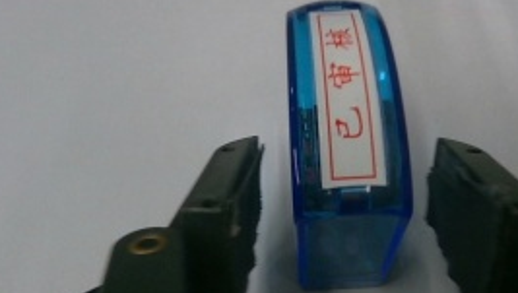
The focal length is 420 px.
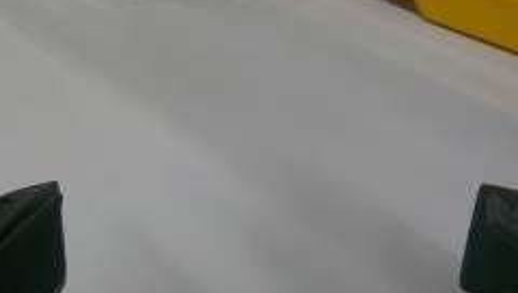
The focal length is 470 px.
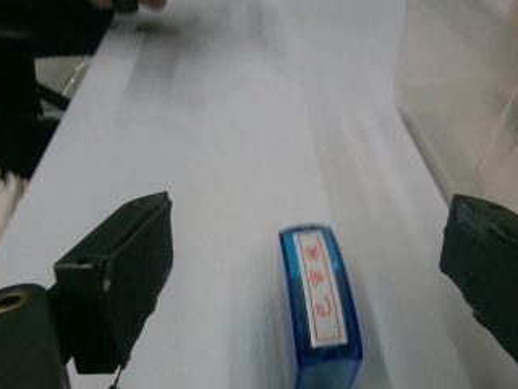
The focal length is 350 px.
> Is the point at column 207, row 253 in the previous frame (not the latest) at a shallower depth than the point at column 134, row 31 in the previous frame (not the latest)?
yes
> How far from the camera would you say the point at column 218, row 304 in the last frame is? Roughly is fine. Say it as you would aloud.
seventeen centimetres
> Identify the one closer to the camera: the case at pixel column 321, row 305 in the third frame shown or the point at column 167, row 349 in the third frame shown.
the case at pixel column 321, row 305 in the third frame shown
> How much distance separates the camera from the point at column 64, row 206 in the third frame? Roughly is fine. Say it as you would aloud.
twenty-one centimetres
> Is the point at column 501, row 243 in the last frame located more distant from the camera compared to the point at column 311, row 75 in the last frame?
no
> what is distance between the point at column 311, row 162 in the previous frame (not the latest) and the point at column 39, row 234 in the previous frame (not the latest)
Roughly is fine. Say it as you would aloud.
twelve centimetres
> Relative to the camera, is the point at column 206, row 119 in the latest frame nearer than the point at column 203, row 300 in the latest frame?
no
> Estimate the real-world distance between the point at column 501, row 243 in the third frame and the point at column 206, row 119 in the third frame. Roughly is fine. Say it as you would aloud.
twenty-two centimetres
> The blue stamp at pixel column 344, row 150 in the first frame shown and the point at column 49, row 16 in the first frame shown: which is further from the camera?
the point at column 49, row 16 in the first frame shown
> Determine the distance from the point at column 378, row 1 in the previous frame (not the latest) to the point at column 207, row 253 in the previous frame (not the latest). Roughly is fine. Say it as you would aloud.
seventeen centimetres
